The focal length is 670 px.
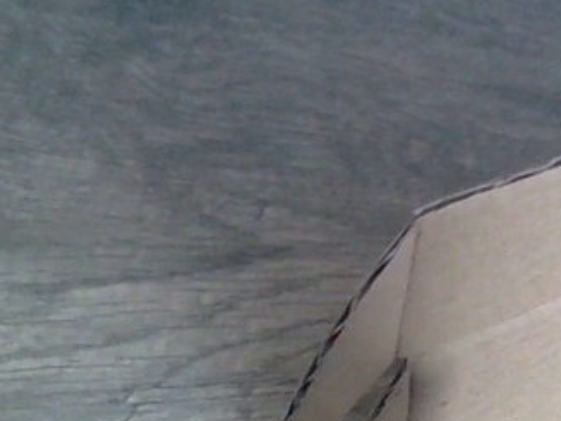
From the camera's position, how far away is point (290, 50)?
238 mm

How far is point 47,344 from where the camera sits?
8.00 inches

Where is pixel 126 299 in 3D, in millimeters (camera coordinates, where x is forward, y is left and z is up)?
(210, 47, -28)

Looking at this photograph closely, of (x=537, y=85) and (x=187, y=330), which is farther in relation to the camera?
(x=537, y=85)

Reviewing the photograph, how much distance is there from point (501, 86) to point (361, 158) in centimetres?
6.5

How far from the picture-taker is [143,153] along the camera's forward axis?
0.722ft

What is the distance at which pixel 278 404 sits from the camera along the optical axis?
212 millimetres

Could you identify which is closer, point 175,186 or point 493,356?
point 493,356

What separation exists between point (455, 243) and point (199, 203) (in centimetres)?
14.6

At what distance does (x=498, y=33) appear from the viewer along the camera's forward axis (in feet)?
0.84

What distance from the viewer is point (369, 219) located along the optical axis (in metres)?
0.23

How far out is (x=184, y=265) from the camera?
8.49 inches

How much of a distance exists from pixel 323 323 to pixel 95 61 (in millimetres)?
112

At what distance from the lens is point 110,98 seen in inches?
8.73

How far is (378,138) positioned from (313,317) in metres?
0.07

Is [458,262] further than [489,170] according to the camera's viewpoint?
No

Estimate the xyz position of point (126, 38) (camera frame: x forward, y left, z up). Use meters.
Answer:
(0.227, 0.050, 0.056)

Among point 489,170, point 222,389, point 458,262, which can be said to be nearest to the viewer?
point 458,262

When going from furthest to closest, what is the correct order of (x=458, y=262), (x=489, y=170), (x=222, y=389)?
(x=489, y=170) → (x=222, y=389) → (x=458, y=262)

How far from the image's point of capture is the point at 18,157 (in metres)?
0.21

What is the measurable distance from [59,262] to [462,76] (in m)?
0.15

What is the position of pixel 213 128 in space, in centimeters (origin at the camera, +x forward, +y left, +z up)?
(22.6, 2.2, 2.7)
